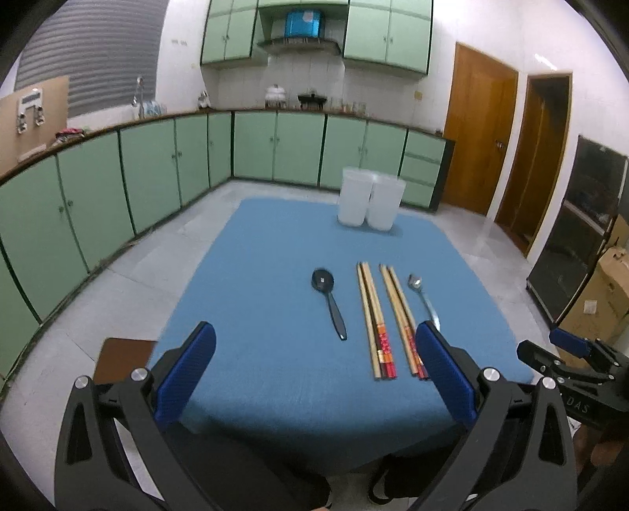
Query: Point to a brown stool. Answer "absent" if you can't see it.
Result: (122,358)
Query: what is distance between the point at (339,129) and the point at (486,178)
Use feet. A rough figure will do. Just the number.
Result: 6
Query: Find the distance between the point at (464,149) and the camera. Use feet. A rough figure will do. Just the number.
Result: 7
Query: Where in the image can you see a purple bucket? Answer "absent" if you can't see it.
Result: absent
